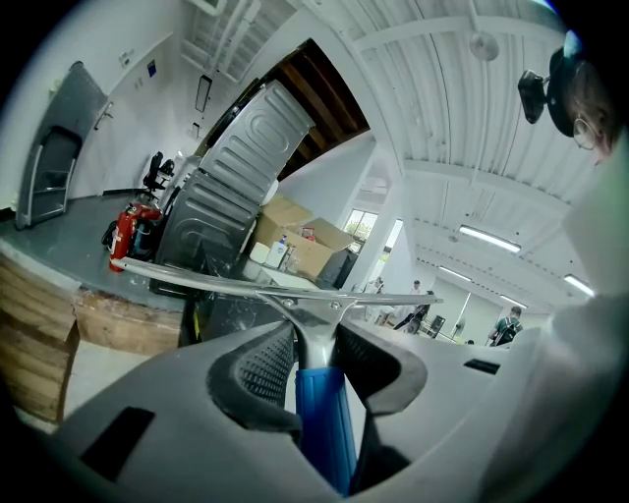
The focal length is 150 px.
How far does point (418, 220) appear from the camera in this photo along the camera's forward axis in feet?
12.177

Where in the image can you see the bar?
[286, 290]

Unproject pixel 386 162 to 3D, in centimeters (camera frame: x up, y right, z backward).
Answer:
(140.3, 114.8, -202.7)

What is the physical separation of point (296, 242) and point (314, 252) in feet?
0.712

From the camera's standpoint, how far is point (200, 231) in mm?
862

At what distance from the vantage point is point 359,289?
6.851ft

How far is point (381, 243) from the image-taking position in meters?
2.276

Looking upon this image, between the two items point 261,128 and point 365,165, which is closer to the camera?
point 261,128

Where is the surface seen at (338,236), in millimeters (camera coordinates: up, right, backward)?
(152, 255, -1554)

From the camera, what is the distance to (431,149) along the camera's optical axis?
157.7cm

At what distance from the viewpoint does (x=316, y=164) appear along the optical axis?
2.407 metres

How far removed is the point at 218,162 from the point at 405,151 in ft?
8.474

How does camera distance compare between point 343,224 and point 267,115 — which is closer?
point 267,115

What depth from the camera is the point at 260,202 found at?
1.079 meters

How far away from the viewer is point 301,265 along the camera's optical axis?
1.188 meters

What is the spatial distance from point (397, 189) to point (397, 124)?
1.151m

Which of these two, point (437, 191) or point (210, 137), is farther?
point (437, 191)

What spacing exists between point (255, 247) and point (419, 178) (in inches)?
120.65
